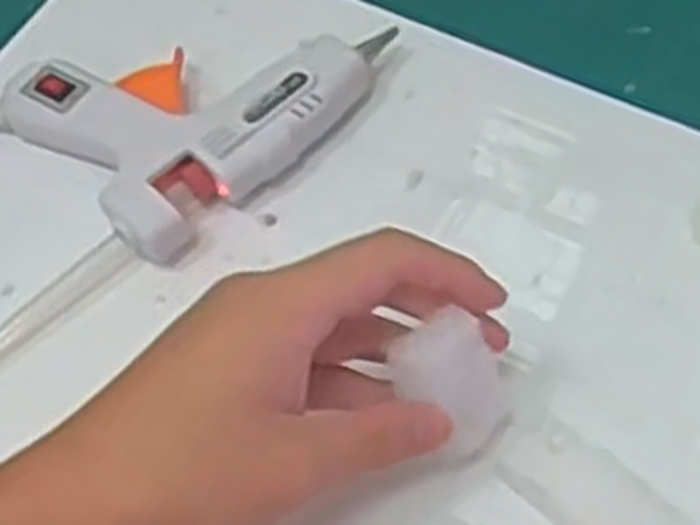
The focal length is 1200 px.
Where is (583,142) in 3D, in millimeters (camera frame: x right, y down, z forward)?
(98, -50, 496)

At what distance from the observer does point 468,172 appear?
0.49 meters

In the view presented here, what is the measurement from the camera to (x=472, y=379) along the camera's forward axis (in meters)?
0.39

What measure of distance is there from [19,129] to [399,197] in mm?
160

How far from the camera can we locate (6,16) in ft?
1.89

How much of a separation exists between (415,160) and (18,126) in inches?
6.49

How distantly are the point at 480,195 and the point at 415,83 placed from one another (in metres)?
0.06

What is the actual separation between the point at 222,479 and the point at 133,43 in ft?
0.85

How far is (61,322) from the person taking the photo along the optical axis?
1.582 ft

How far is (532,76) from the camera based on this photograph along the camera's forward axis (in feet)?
1.69

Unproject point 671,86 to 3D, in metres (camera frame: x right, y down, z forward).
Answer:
(0.142, -0.078, 0.522)

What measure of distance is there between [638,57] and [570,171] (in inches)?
3.08

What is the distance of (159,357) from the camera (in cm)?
36.0

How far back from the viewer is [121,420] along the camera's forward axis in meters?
0.35

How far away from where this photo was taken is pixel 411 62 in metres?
0.52

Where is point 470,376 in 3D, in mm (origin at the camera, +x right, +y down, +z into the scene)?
(39, 37, 385)

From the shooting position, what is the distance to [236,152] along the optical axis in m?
0.48

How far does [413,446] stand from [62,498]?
106mm
